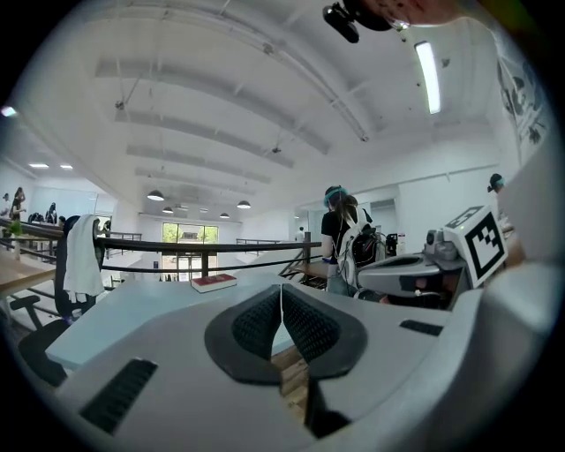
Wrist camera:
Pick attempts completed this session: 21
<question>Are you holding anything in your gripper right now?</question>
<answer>No, I don't see anything held between my gripper's fingers.</answer>
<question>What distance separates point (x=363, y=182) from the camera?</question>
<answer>About 3.13 metres</answer>
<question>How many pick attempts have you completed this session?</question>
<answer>I have completed 21 pick attempts this session.</answer>
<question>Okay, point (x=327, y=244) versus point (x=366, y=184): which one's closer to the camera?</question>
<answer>Point (x=327, y=244)</answer>
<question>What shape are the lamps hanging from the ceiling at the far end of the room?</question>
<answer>Dome-shaped</answer>
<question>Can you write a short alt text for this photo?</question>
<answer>Fisheye view from a gripper over a pale tabletop in a bright white room, with people and railings in the background.</answer>
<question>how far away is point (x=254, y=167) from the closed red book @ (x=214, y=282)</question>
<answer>About 4.71 metres</answer>
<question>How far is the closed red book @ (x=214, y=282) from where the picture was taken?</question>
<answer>About 0.78 metres</answer>
